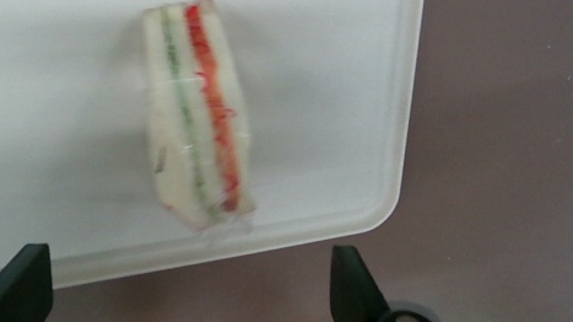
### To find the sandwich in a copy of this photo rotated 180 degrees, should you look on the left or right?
Right

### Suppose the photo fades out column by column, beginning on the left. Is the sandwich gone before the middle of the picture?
Yes

